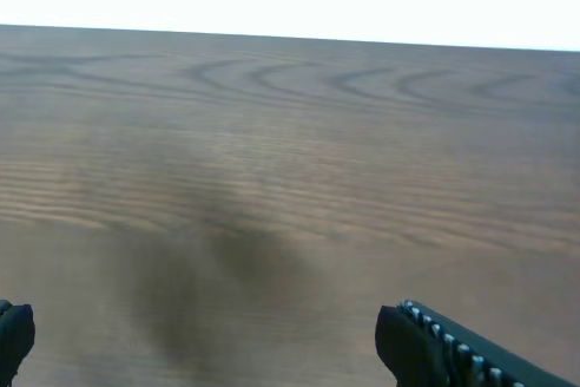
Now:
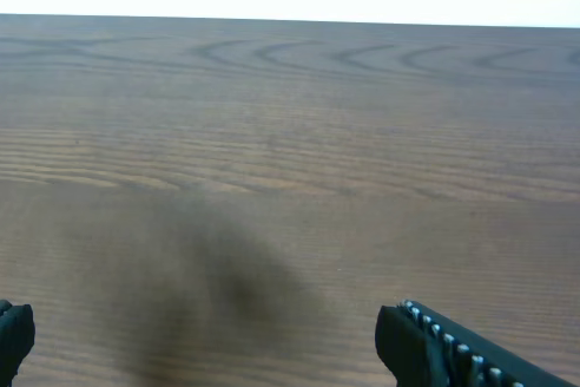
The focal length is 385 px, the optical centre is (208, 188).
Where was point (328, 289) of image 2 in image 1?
[311, 344]
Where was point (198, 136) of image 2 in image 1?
[188, 172]
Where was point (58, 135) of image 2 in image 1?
[47, 168]
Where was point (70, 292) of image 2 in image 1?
[58, 344]
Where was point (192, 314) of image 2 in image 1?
[178, 370]
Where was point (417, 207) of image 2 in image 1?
[404, 254]
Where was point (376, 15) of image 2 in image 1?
[375, 35]
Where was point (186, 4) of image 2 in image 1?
[180, 19]
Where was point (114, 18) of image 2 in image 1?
[106, 32]
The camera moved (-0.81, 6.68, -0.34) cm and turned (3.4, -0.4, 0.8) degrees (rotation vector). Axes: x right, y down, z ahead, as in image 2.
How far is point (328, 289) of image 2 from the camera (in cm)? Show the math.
In image 1: (311, 344)
Lens distortion: small
With the camera's turn undone = (311, 344) rotated by (-3.4, 0.4, -0.8) degrees = (319, 370)
Parallax in y = 370 − 289 = 81 px
Pixels from centre = 370 − 188 = 182 px
Depth = (focal length × move down − pixels from centre × move ahead) ÷ parallax = (385 × 6.68 − 182 × (-0.34)) ÷ 81 = (2571.8 − (-61.88)) ÷ 81 = 2633.68 ÷ 81 = 32.5 cm
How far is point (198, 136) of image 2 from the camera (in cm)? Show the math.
In image 1: (188, 172)
Lens distortion: small
With the camera's turn undone = (188, 172) rotated by (-3.4, 0.4, -0.8) degrees = (191, 195)
Parallax in y = 195 − 136 = 59 px
Pixels from centre = 195 − 188 = 7 px
Depth = (focal length × move down − pixels from centre × move ahead) ÷ parallax = (385 × 6.68 − 7 × (-0.34)) ÷ 59 = (2571.8 − (-2.38)) ÷ 59 = 2574.18 ÷ 59 = 43.6 cm
